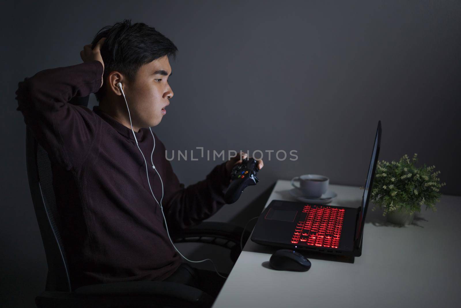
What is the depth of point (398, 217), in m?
1.067
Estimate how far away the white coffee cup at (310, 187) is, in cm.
125.8
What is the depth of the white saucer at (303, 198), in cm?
127.3
